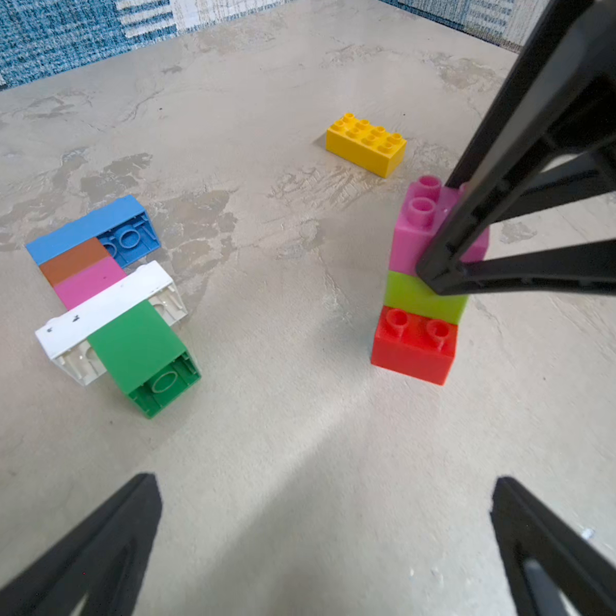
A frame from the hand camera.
[request] Is the yellow brick @ [361, 143] less than 19 cm from where the fingers end? True or false?
[reply] False
[request] Given the gripper's current pointing direction, how far ahead of the fingertips is the pink brick @ [102, 274] (cm)? Answer in a sentence.
[reply] It's 10.6 cm.
[request] What advance is still needed to bring the fingertips level with the lime brick @ [409, 296] (cm)? Tell me briefly.
[reply] Around 6.9 cm to go.
[request] Please say if the lime brick @ [409, 296] is on the left or right of the tool. Tell me briefly.
[reply] My answer: right.
[request] What's the sideways correction so the jaws line up with the pink brick @ [102, 274] (cm)? Tell me briefly.
[reply] About 11.9 cm to the left, I think.
